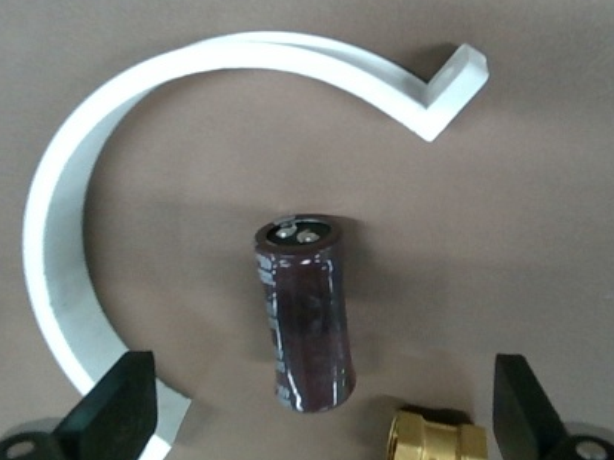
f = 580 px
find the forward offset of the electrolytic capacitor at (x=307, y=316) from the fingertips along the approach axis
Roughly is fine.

About 0.02 m.

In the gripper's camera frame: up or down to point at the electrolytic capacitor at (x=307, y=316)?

Up.

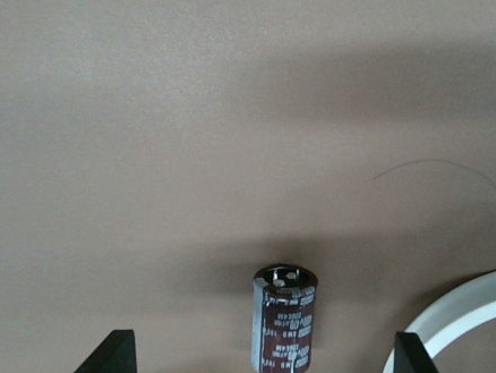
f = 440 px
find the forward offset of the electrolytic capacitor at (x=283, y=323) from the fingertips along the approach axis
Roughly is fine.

About 0.03 m.

